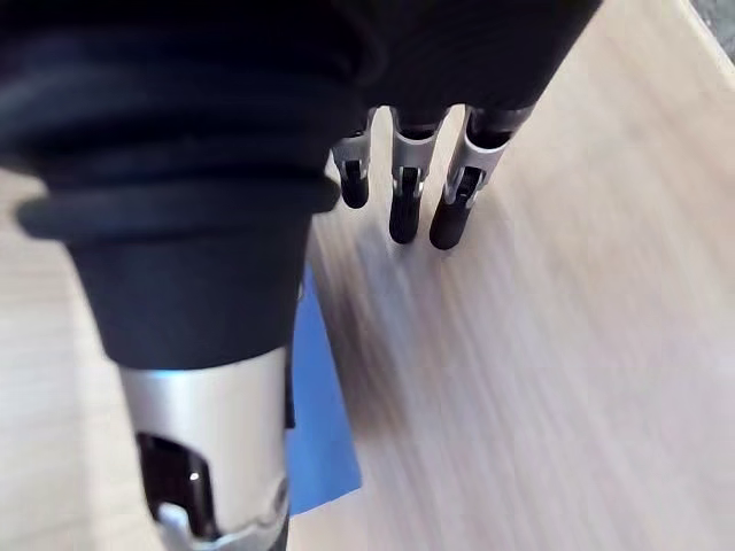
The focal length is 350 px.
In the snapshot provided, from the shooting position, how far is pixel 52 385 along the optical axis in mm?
266

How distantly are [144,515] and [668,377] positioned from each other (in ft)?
1.085

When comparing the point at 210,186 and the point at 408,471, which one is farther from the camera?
the point at 408,471

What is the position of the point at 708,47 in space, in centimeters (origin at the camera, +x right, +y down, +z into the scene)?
(10.0, -6.9, 9.3)

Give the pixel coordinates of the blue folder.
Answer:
(316, 402)

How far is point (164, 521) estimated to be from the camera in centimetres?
6.3

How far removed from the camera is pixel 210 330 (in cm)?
5.4

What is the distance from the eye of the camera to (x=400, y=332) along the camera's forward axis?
18.8cm

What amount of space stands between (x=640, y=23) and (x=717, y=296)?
0.277 feet

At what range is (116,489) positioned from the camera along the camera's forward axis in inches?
10.13

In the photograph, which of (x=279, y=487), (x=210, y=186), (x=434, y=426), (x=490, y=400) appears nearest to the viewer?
(x=210, y=186)

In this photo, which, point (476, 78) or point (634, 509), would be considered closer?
point (476, 78)

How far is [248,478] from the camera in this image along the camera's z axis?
0.064 metres

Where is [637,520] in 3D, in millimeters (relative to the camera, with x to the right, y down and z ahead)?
(92, 76, 110)

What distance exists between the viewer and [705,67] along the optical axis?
3.65 inches

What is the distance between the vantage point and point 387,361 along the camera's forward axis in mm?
197

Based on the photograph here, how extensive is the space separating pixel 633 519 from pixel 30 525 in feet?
1.135

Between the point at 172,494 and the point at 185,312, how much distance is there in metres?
0.035
